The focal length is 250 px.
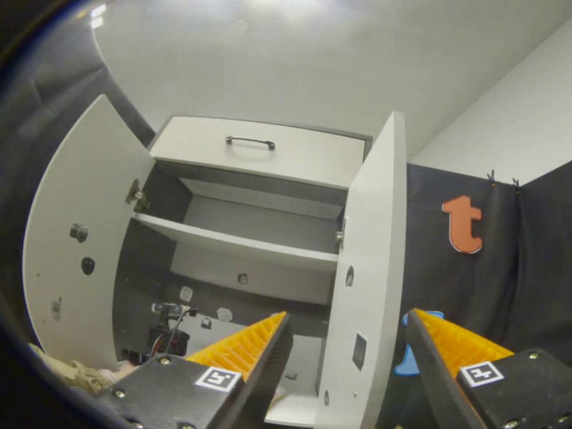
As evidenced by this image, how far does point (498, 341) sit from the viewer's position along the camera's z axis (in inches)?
19.21

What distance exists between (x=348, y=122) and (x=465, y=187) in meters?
1.462

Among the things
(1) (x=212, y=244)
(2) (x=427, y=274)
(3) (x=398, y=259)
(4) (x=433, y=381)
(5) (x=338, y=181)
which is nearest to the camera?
(4) (x=433, y=381)

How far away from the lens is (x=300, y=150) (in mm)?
465

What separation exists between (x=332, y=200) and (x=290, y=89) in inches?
64.17

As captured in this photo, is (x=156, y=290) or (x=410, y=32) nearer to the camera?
(x=156, y=290)

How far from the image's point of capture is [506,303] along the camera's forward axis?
0.528m

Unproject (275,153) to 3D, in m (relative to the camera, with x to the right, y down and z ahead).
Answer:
(-0.025, -0.133, 0.464)

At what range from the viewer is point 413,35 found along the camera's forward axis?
955 millimetres

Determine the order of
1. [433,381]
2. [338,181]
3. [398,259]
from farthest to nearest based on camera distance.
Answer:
[338,181] > [398,259] > [433,381]

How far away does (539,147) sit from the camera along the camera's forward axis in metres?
0.618

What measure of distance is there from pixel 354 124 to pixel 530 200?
164.6cm

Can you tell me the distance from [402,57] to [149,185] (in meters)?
1.653

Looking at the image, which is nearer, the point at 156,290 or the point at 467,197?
the point at 156,290

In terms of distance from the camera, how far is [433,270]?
63.4 cm

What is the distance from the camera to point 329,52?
1288 mm

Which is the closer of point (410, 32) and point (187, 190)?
point (187, 190)

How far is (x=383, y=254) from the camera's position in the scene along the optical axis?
17.4cm

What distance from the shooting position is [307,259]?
445 millimetres

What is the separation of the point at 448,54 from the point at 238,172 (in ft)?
5.325

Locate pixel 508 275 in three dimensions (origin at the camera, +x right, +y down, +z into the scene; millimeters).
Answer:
(758, 255, 559)

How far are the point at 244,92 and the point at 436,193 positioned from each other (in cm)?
175.3

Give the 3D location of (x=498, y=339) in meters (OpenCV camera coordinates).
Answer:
(0.691, 0.515, 0.492)
